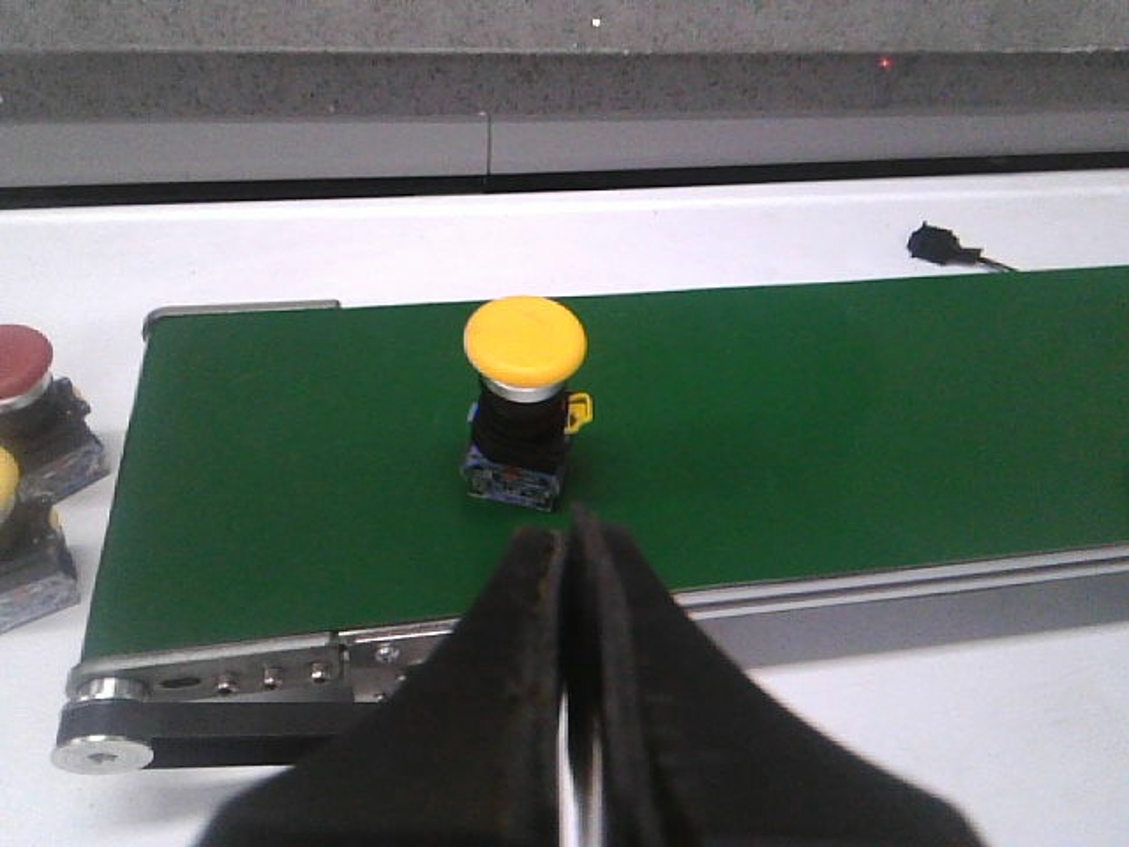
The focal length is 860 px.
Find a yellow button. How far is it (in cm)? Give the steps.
Position in the image: (523, 343)
Endpoints: (464, 342), (584, 342)
Size in the image = 584 - 464 = 120 px
Real size ≈ 3.6 cm
Distance from the camera = focal length * real size / size in the image = 860 * 3.6 / 120 = 25.8 cm
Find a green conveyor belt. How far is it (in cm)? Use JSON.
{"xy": [794, 431], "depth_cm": 34.7}
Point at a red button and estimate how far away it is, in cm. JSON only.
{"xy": [25, 352], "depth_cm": 33.7}
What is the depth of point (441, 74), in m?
0.48
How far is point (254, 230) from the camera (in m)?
0.50
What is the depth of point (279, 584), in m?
0.29
